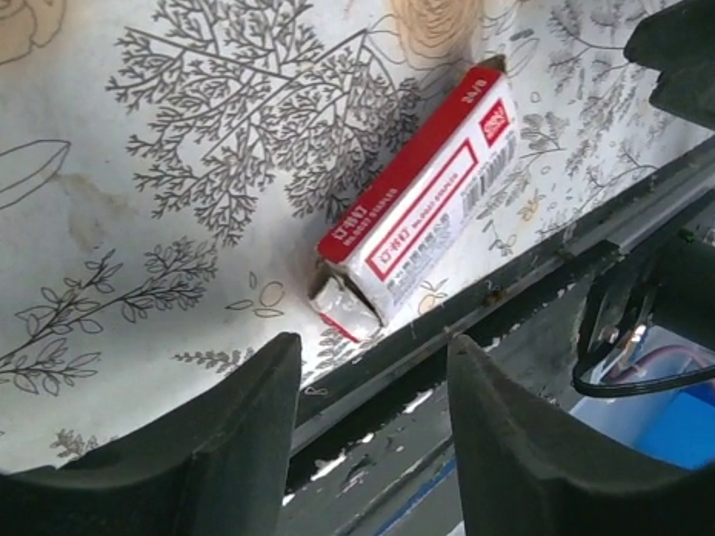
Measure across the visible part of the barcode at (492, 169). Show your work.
True size ≈ 2.4 cm
Edge pixels: (464, 207), (514, 141)
Size in pixels = √((514 - 464)² + (207 - 141)²) = 83 px
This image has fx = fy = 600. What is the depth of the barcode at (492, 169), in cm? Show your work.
Depth = focal length · true size / size in pixels = 600 · 2.4 / 83 = 17.3 cm
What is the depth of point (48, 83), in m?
0.095
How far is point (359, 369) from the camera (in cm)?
20.2
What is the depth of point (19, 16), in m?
0.088
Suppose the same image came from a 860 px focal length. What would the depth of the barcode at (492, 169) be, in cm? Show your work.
Depth = focal length · true size / size in pixels = 860 · 2.4 / 83 = 24.9 cm
